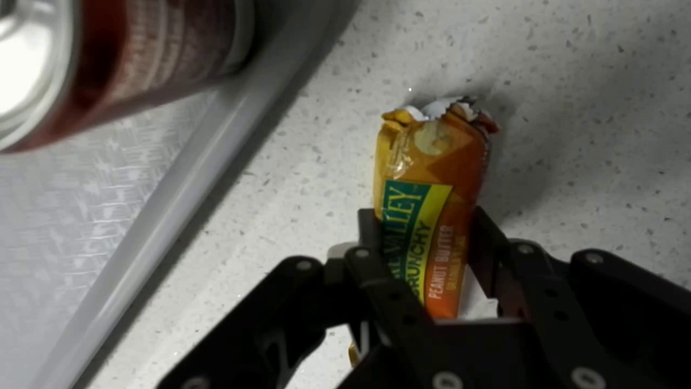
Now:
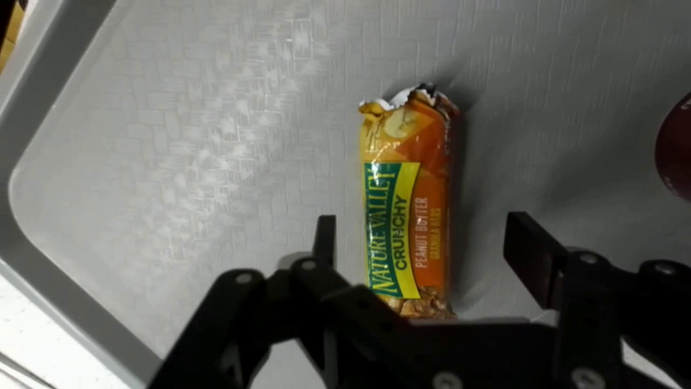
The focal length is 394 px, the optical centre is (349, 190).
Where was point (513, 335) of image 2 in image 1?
on the gripper
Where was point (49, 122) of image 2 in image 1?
out of view
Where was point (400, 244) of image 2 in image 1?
moved
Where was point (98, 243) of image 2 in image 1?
out of view
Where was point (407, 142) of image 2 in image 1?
moved
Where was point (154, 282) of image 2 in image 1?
out of view
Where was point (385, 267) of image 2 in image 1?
out of view
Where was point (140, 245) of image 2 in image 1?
out of view
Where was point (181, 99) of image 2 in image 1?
out of view
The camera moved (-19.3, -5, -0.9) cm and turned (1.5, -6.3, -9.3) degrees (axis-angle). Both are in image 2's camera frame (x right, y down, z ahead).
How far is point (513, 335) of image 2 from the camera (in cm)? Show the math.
Same point in image 1: it moves with the camera, so can't triangulate
Depth ≈ 8.9 cm
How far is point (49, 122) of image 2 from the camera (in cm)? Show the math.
Same point in image 1: out of view, so can't triangulate
Depth ≈ 22.5 cm
